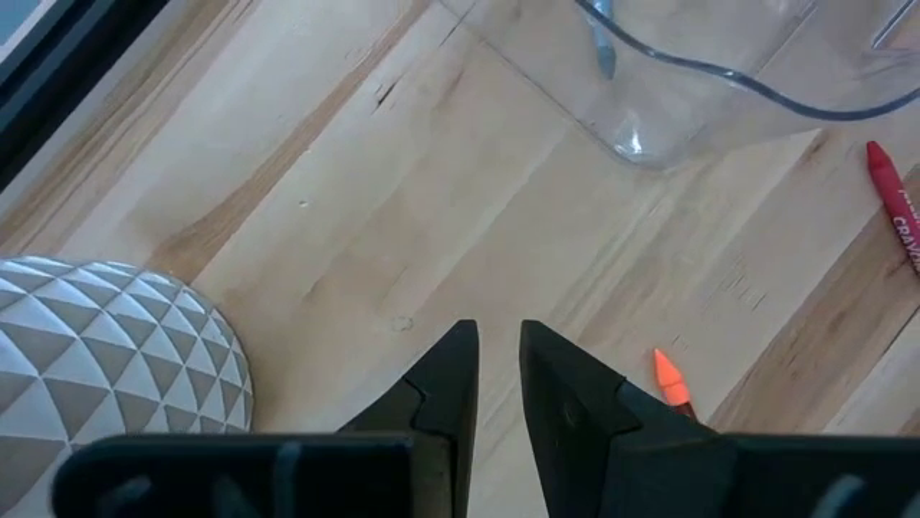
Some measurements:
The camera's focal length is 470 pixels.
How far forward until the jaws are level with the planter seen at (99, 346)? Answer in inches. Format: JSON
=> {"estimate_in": 0.7}
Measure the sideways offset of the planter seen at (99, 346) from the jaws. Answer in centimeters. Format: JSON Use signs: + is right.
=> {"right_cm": -11.2}
